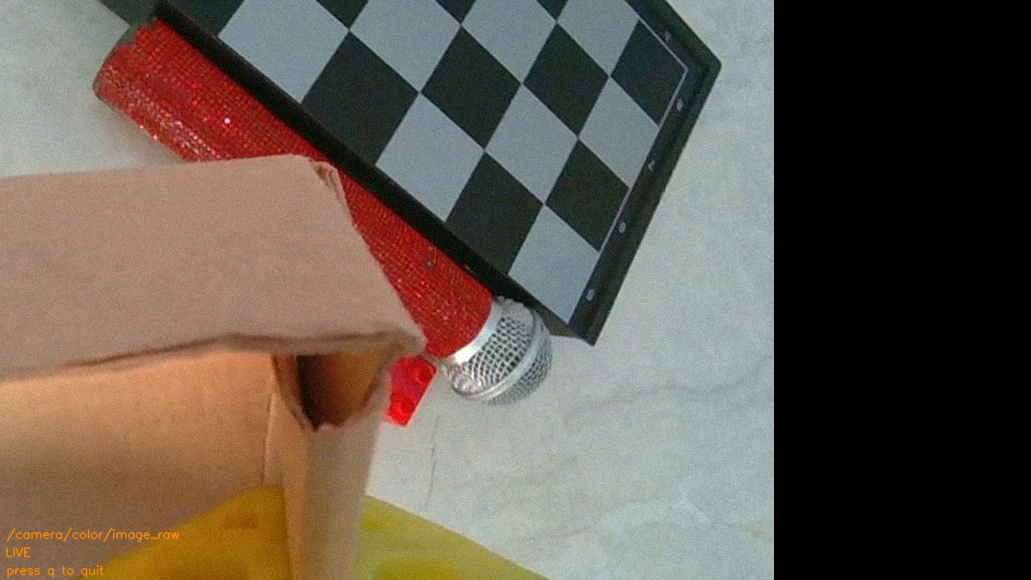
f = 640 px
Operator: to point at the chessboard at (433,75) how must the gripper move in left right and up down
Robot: Move the gripper 57 millimeters to the right and 34 millimeters up.
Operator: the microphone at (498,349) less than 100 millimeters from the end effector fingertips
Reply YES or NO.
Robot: NO.
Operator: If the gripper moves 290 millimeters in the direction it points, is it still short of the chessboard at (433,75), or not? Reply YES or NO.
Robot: NO.
